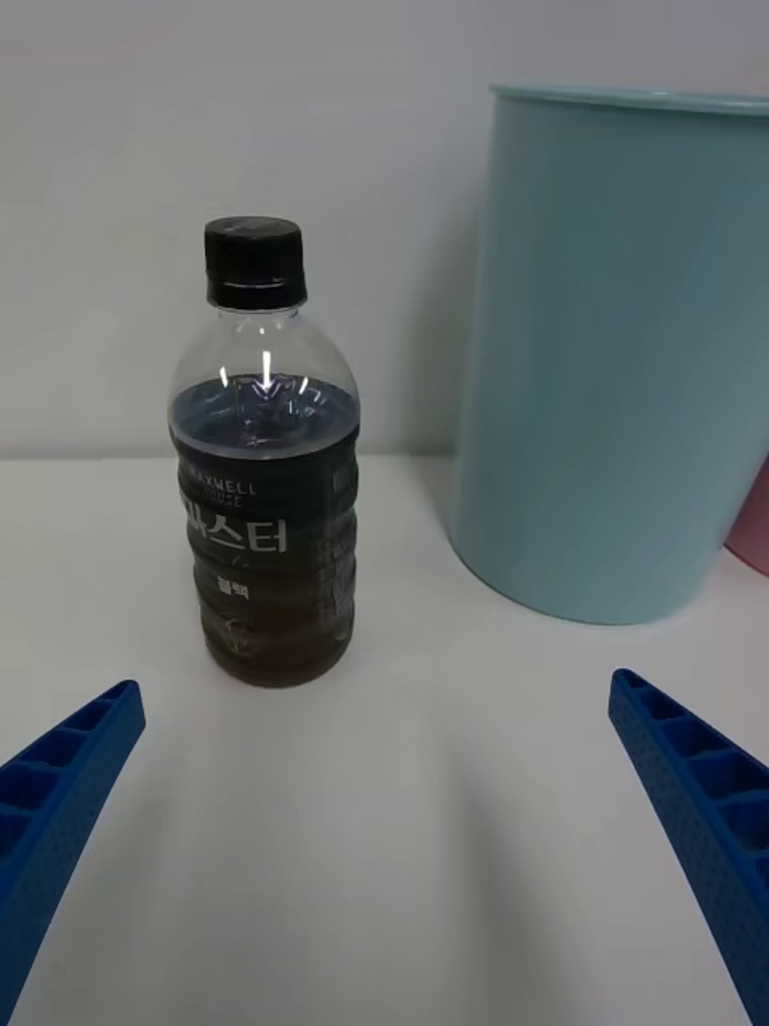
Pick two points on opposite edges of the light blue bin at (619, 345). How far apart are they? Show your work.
Real size ≈ 22.6 cm
Edges: (594, 624), (648, 93)
Size in the image = √((648 - 594)² + (624 - 93)²) = 534 px
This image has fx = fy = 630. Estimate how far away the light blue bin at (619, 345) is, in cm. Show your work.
Depth = focal length · real size / size in the image = 630 · 22.6 / 534 = 26.7 cm
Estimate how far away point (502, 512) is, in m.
0.314
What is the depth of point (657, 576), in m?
0.303
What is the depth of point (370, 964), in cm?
18.3
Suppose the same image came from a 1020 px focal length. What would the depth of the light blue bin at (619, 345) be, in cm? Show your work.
Depth = focal length · real size / size in the image = 1020 · 22.6 / 534 = 43.2 cm
